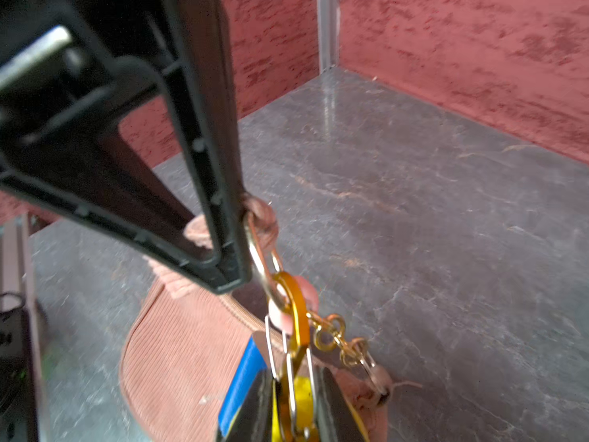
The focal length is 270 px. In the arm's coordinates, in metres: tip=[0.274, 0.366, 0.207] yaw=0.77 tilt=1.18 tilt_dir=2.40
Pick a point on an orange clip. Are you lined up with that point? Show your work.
Orange clip: at (297, 311)
Where the gripper would land if it went straight down: (291, 384)
Error right in the image ≈ 0.004 m
Error up in the image ≈ 0.016 m
Image right, in the arm's axes = (cos(yaw), sin(yaw)) = (cos(0.77), sin(0.77)) = (0.718, 0.696)
Image up, in the arm's axes = (-sin(yaw), cos(yaw)) = (-0.696, 0.718)
Move = error right · image right + error up · image up = 0.004 · (0.718, 0.696) + 0.016 · (-0.696, 0.718) = (-0.008, 0.014) m
Goal = tip + move = (0.274, 0.366) + (-0.008, 0.014) = (0.266, 0.380) m
Distance to move = √((-0.008)² + 0.014²) = 0.016 m
Lined up (within 0.02 m)? 0.016 < 0.02, so yes
